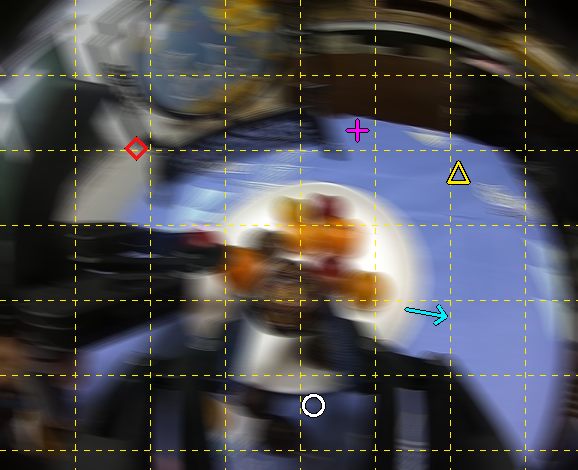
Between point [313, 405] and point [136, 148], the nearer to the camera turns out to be point [313, 405].
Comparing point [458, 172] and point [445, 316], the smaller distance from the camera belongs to point [445, 316].
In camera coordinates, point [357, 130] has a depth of forty-four centimetres.
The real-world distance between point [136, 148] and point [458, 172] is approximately one hundred forty-eight centimetres.
